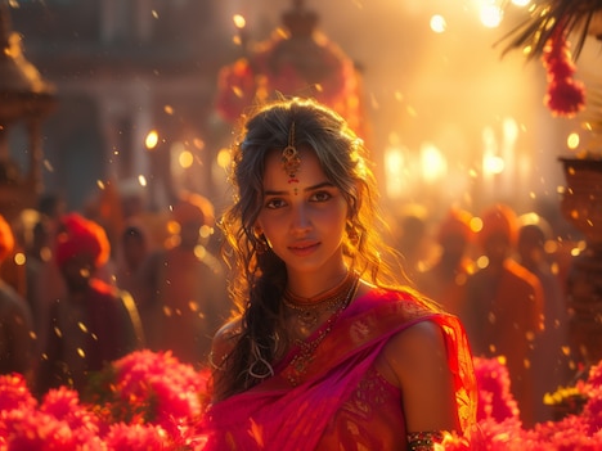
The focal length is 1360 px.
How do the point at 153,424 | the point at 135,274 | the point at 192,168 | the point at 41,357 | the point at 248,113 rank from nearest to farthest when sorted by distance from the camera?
the point at 248,113
the point at 153,424
the point at 41,357
the point at 135,274
the point at 192,168

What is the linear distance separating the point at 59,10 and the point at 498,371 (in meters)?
33.2

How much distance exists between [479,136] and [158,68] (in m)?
10.1

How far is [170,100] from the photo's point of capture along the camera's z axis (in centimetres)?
3467

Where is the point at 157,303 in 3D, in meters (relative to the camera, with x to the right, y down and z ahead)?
(-1.04, 0.57, 9.89)

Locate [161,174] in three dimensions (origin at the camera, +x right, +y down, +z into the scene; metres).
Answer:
(-2.85, -1.05, 27.86)

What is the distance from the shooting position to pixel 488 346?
8.74 metres

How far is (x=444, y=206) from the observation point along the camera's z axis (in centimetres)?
3951

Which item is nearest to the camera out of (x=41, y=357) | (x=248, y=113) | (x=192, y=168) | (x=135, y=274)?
(x=248, y=113)

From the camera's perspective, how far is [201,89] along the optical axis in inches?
1340

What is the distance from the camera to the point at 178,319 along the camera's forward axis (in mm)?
9778

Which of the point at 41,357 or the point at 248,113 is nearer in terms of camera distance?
the point at 248,113

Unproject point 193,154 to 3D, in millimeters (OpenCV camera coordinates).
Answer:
(-2787, -1836, 35389)

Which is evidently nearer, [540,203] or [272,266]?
[272,266]

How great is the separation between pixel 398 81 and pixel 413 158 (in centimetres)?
930

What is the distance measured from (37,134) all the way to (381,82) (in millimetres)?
24581

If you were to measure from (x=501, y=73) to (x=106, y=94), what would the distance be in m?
11.1

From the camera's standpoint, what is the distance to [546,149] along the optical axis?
1453 inches

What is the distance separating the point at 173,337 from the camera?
9676mm

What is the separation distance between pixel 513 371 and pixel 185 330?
7.97 ft

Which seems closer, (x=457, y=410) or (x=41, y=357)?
(x=457, y=410)

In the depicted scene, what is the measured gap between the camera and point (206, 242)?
12301 millimetres

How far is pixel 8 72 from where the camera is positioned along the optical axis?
433 inches
